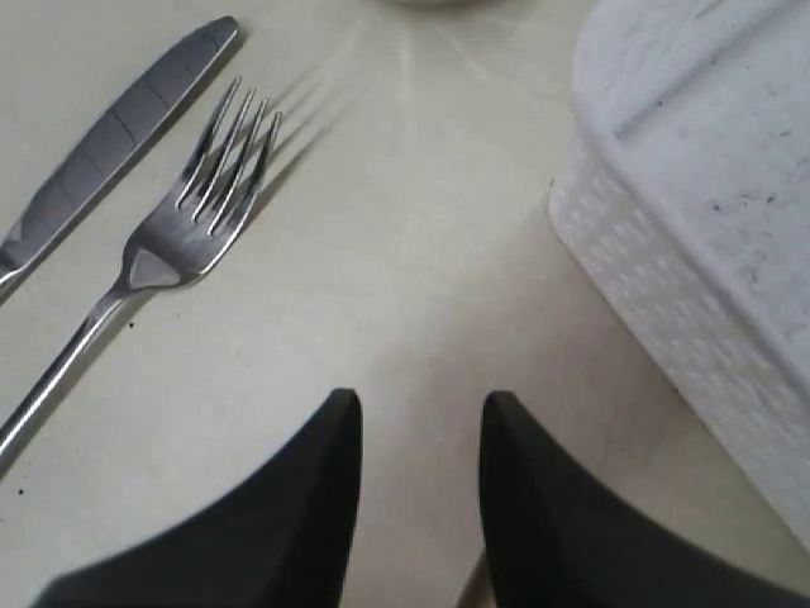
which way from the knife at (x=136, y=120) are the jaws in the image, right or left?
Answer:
right
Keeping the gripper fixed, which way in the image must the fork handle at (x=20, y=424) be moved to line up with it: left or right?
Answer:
right
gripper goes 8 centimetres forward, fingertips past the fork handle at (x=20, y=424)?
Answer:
yes
